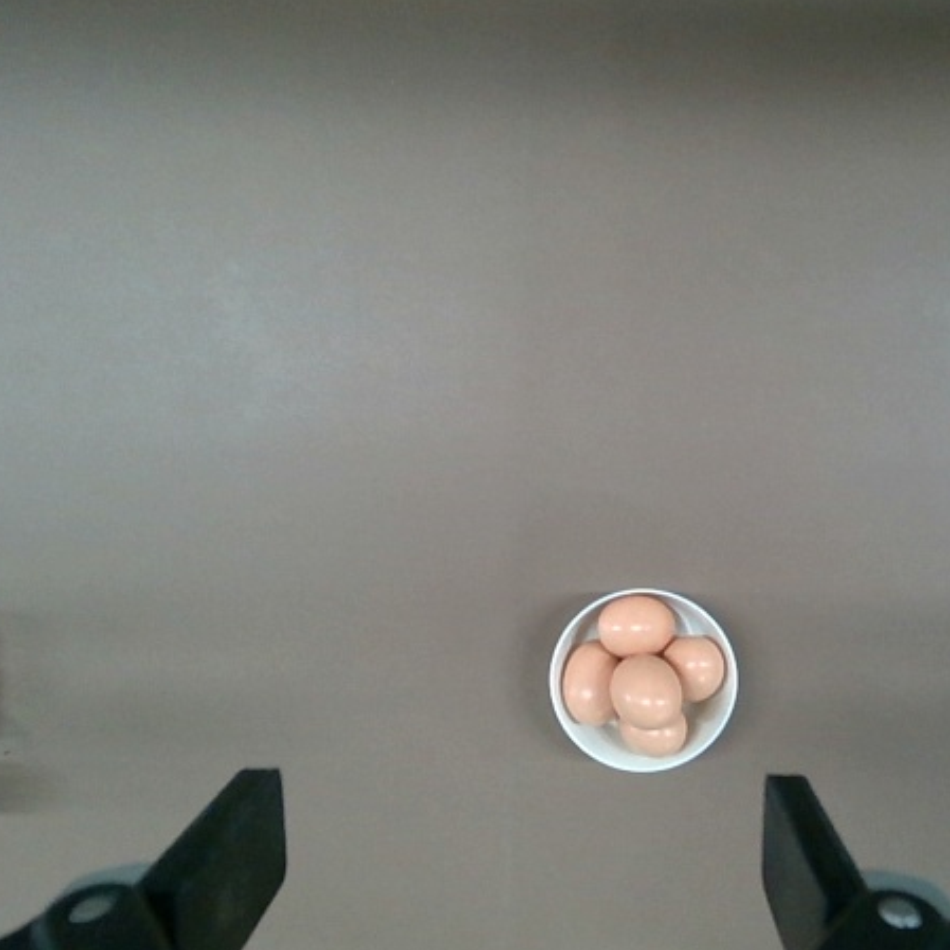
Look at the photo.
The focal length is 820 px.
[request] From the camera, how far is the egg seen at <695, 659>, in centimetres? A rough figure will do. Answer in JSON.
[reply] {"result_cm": 52}
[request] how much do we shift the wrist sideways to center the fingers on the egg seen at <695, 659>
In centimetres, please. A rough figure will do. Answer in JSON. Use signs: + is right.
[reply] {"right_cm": 8}
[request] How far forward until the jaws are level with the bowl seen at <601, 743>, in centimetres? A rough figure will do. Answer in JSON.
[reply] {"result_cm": 35}
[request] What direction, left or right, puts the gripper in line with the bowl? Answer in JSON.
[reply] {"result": "right"}
